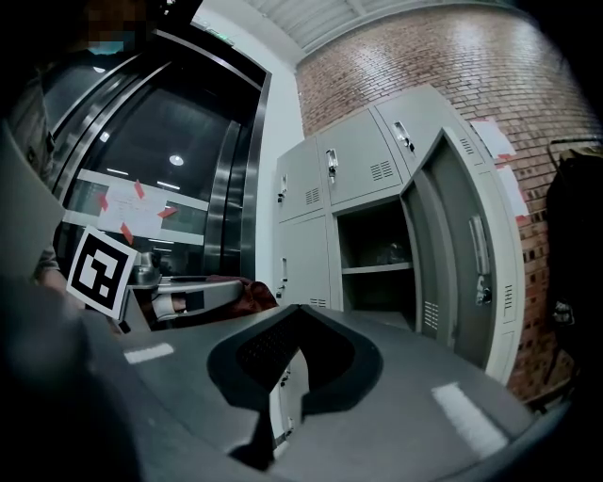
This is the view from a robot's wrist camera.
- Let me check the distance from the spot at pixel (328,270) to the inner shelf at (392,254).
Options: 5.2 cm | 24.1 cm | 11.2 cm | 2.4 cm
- 24.1 cm
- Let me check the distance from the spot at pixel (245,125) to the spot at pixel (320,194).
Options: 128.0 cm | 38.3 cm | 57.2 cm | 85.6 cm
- 85.6 cm
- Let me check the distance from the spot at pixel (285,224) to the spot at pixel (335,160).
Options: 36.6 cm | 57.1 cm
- 36.6 cm
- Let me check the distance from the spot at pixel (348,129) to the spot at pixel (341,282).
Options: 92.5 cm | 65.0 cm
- 65.0 cm
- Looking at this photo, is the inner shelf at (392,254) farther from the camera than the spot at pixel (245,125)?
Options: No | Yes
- No
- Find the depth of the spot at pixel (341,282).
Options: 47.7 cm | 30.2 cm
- 47.7 cm
